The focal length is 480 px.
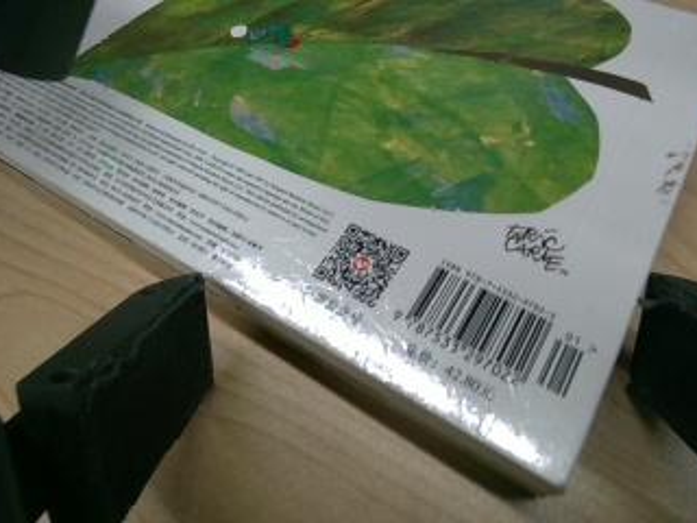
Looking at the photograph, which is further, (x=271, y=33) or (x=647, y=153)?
(x=271, y=33)

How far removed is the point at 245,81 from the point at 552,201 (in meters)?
0.073

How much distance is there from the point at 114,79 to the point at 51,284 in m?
0.052

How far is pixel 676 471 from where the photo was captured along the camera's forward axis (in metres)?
0.086

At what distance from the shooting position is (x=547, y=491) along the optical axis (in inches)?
2.70

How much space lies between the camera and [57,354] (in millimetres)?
62

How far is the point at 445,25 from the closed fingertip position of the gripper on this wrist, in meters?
0.065

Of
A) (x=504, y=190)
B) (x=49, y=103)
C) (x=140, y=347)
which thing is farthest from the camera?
(x=49, y=103)

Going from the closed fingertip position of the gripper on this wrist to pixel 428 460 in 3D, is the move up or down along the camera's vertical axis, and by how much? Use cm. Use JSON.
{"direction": "down", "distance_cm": 3.2}

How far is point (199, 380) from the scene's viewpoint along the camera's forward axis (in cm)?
8.2

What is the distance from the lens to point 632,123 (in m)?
0.093

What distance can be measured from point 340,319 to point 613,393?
60mm

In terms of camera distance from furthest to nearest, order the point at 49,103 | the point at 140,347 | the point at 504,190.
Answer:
the point at 49,103 > the point at 504,190 > the point at 140,347

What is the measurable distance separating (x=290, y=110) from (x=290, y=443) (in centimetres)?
7.0

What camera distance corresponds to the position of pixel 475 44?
10.8cm

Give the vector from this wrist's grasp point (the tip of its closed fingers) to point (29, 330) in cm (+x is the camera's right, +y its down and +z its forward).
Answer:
(-8.8, 0.9, 0.0)

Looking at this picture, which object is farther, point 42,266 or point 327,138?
point 42,266

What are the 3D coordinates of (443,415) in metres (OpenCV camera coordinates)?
(0.015, 0.023, 0.071)

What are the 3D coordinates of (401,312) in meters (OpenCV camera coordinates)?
(0.009, 0.009, 0.079)

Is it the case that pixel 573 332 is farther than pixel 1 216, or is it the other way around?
pixel 1 216

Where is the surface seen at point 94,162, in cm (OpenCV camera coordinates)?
(-5.4, -2.1, 10.5)

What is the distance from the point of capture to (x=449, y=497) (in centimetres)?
8.8

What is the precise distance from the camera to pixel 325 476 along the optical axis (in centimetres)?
9.2

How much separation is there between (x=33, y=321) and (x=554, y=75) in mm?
130

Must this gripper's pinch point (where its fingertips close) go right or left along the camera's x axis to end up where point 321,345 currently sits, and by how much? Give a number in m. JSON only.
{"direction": "left", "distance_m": 0.021}

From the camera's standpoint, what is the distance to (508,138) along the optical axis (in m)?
0.094

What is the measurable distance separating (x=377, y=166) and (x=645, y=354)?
0.059 metres
